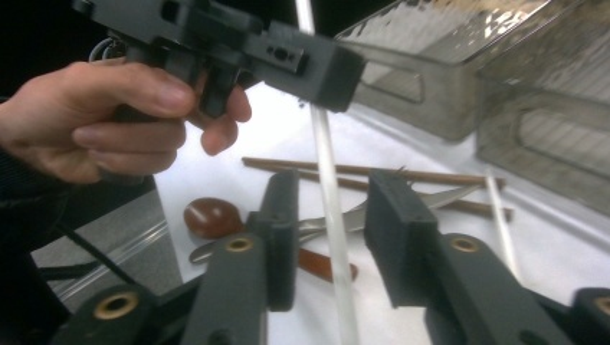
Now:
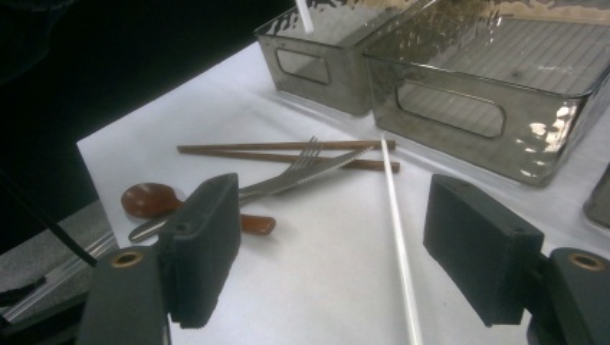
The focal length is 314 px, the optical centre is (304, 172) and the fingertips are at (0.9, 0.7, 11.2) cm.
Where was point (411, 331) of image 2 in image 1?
out of view
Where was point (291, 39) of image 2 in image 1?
[379, 49]
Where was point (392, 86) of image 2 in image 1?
[510, 114]
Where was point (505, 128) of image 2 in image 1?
out of view
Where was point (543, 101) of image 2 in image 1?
out of view
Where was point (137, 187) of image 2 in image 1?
[200, 201]
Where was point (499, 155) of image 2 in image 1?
out of view
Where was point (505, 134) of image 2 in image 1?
out of view
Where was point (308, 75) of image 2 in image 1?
[393, 90]
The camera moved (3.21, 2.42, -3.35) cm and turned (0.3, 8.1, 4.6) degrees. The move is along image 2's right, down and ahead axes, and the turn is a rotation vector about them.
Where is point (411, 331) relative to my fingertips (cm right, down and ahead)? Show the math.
Match in image 1: out of view, so can't triangulate
Depth ≈ 17.5 cm
Right of the camera = (x - centre x) * depth / focal length = (411 - 304) * 17.5 / 314 = 6.0 cm
Down from the camera = (y - centre y) * depth / focal length = (331 - 172) * 17.5 / 314 = 8.9 cm
From the fingertips = (right, down, depth) - fingertips = (6.0, 8.9, 17.5) - (0.9, 0.7, 11.2) = (5.1, 8.2, 6.3) cm
Between the fingers? no
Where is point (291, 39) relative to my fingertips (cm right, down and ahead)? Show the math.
Match in image 1: (379, 49)
Lens distortion: small
Without the rotation = (379, 49) rotated by (-0.3, -8.1, -4.6) degrees = (324, 50)
Parallax in x = 324 - 291 = 33 px
Pixels from centre = 324 - 304 = 20 px
Depth = (focal length * move right - pixels from centre * move ahead) / parallax = (314 * 3.21 - 20 * (-3.35)) / 33 = (1007.94 - (-67)) / 33 = 1074.94 / 33 = 32.6 cm
Right of the camera ≈ -1.4 cm
Down from the camera ≈ -14.0 cm
From the fingertips = (right, down, depth) - fingertips = (-1.4, -14.0, 32.6) - (0.9, 0.7, 11.2) = (-2.3, -14.7, 21.4) cm
Between the fingers? no
